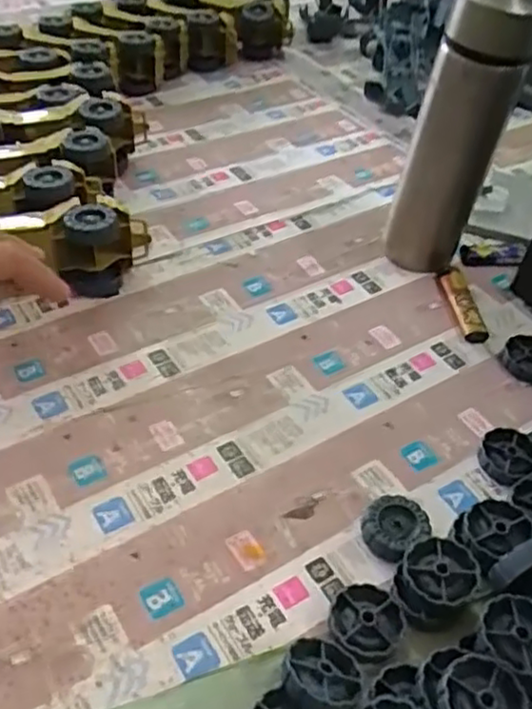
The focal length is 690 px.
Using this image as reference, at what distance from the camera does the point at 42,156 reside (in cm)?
59.1

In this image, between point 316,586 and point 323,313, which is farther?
point 323,313

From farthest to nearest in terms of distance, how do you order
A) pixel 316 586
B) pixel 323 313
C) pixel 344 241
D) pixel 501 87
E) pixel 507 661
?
1. pixel 344 241
2. pixel 323 313
3. pixel 501 87
4. pixel 316 586
5. pixel 507 661

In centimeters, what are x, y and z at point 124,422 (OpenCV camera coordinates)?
(-9.4, 4.5, 45.2)

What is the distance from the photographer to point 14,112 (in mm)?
647

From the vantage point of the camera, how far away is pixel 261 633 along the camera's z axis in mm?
363

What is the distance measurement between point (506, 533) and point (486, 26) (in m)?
0.33

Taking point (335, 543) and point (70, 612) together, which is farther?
point (335, 543)

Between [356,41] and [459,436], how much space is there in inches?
29.61

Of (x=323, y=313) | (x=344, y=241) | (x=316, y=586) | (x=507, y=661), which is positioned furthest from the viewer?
(x=344, y=241)

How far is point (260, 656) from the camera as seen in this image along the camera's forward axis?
0.35m

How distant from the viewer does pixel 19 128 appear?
24.06 inches

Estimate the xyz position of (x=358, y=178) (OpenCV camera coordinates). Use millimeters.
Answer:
(93, -178, 705)

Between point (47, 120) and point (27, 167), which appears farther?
point (47, 120)

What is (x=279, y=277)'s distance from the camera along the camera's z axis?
1.902 ft

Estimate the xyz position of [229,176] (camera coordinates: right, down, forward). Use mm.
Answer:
(-37, -180, 699)

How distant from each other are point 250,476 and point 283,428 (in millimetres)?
46

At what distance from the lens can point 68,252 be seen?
53.3 centimetres

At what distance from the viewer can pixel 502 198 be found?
2.183 ft

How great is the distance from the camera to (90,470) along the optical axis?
0.42 m

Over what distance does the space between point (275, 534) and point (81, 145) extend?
39.1 centimetres

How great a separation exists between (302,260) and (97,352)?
20.0cm

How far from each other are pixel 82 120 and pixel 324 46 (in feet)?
1.62
